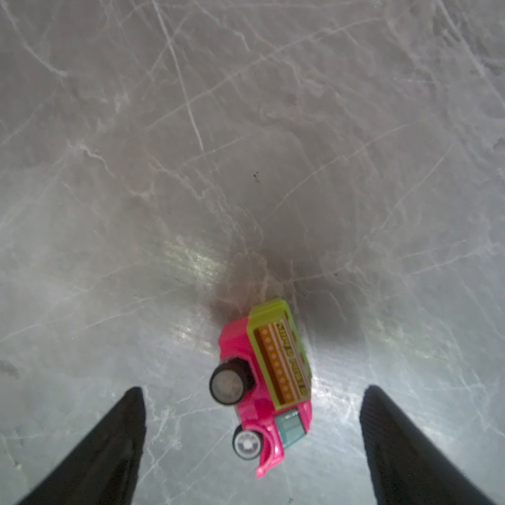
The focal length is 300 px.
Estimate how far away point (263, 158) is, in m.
0.121
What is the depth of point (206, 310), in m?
0.130
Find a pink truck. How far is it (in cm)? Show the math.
Location: (261, 376)
Edges: (224, 404), (311, 372)
Size in pixels = sqrt((311 - 224)^2 + (404 - 372)^2) = 93 px
Actual size ≈ 3.2 cm
Distance = focal length * actual size / size in pixels = 300 * 3.2 / 93 = 10.3 cm
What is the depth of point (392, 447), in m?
0.077
